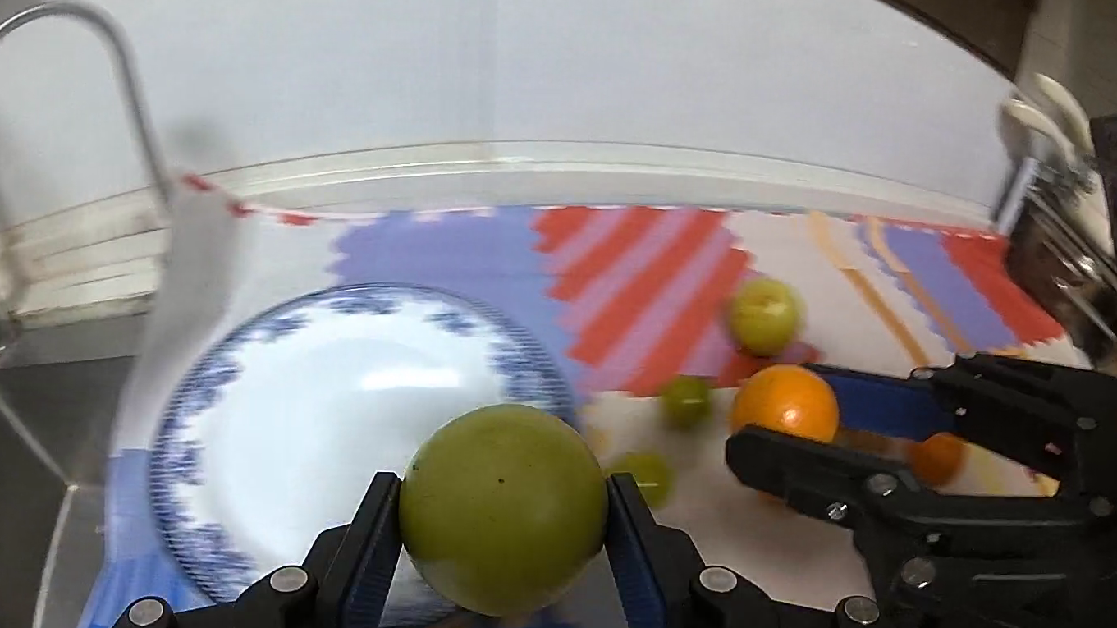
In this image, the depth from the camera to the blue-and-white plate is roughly 262 millimeters.
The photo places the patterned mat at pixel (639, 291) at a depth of 340 millimeters.
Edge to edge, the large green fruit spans 48 millimeters.
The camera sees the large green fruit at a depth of 97 millimeters.
